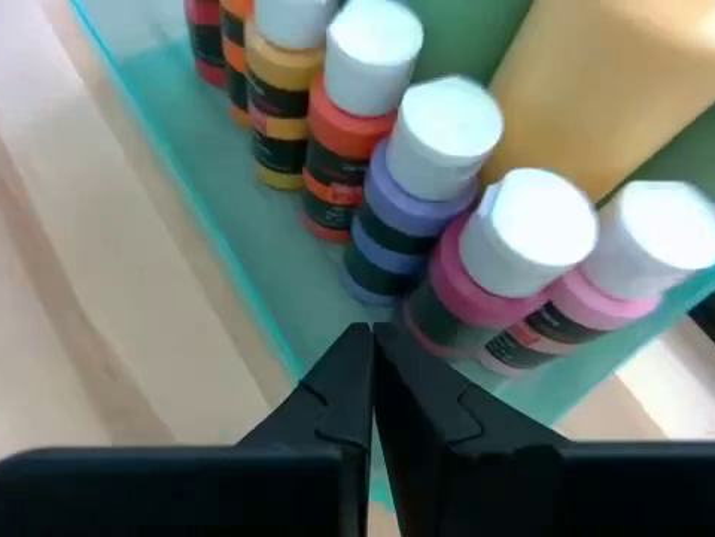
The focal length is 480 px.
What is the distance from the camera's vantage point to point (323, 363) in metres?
0.083

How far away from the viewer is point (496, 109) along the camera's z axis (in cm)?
12.7

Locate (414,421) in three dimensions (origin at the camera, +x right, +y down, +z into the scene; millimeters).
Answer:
(9, 23, 74)

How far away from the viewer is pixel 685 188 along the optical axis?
0.123 metres

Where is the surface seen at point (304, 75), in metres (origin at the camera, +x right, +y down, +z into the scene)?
(-0.018, -0.064, 0.158)

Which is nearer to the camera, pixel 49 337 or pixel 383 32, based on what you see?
pixel 383 32

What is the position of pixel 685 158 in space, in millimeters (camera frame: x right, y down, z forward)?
(93, -31, 140)

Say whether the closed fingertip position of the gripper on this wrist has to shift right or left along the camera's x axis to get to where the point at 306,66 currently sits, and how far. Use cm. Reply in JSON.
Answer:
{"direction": "left", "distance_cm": 2.2}

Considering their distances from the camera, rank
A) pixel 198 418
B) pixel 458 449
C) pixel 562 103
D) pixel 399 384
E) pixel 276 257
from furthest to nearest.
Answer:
pixel 276 257 > pixel 198 418 > pixel 562 103 > pixel 399 384 > pixel 458 449

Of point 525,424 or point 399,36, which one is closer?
point 525,424

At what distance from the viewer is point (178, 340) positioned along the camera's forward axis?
0.609 ft

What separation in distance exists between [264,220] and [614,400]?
0.168 meters

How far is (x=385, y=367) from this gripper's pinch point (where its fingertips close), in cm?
2.1

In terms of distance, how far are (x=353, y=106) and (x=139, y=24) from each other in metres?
0.177

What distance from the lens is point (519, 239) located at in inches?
4.34

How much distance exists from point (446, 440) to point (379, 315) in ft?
0.463

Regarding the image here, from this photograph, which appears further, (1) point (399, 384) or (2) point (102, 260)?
(2) point (102, 260)

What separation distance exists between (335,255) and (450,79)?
0.099 metres

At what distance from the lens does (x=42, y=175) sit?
20.4cm

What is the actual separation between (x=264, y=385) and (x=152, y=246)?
0.076 metres

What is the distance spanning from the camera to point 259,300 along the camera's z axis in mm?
198

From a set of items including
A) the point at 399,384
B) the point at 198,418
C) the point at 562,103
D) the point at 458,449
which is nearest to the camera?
the point at 458,449

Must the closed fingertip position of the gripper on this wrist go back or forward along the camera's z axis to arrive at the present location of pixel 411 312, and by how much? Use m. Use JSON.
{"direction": "forward", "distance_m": 0.054}

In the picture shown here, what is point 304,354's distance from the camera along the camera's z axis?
7.53 inches

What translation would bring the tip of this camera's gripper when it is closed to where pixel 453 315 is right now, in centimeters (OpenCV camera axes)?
(2.2, -0.5, 3.1)

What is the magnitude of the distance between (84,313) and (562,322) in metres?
0.170

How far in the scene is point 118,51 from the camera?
0.240m
